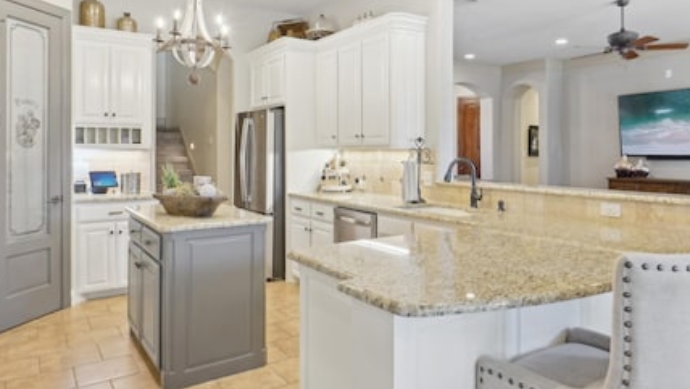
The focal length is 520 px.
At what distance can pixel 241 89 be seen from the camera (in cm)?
607

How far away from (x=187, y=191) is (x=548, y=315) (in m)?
2.34

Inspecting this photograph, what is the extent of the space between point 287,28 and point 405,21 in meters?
2.01

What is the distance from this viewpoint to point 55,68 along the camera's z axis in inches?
177

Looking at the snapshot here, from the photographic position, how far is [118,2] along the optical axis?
17.8ft

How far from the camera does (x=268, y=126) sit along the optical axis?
536 centimetres

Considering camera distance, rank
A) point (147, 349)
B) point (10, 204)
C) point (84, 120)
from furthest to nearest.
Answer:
point (84, 120) > point (10, 204) > point (147, 349)

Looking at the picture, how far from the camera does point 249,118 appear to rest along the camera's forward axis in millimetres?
5649

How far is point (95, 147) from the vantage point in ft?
17.2

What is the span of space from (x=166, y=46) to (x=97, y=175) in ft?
7.00

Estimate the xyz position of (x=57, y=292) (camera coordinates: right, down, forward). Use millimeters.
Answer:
(-2396, 818, 4626)

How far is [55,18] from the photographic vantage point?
4.49 m

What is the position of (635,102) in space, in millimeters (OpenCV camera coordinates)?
(4699, -1482, 7965)

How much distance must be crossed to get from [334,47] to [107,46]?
6.96 ft

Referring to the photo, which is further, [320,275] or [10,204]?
[10,204]

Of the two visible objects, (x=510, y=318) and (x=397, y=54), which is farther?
(x=397, y=54)

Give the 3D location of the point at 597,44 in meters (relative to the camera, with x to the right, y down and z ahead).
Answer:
(4.00, -2.37, 7.83)

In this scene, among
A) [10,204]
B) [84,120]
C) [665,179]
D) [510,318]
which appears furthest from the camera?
[665,179]

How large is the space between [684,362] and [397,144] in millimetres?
3303

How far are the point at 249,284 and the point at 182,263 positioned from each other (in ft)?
1.36

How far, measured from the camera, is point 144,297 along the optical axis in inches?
134

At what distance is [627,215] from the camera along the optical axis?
2.90 meters

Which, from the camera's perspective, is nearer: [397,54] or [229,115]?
[397,54]
